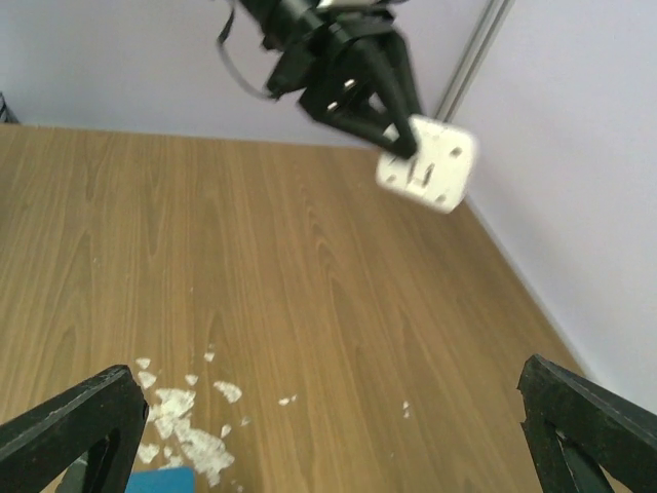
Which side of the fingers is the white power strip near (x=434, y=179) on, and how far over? Right by 7.2 cm
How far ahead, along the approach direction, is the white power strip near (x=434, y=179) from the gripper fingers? 20.1 cm
